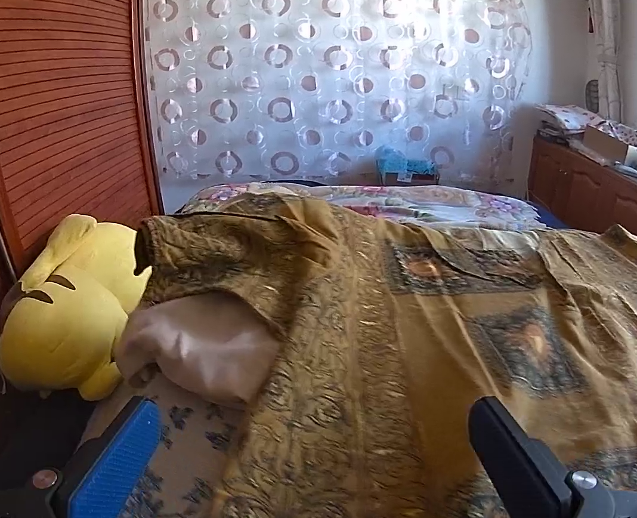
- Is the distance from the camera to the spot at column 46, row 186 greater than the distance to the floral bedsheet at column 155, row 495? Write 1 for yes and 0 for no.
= 1
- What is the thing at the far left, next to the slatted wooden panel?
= A yellow plush toy
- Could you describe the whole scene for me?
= This is a bedroom with a large golden-brown patterned cloth or garment spread over a bed, and a yellow plush toy lying to the left. Behind it are more floral bedding and a light curtain printed with circles. A reddish-brown wooden cabinet with things piled on top stands on the right, and two gripper fingers show at the bottom.
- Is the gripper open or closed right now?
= It's open
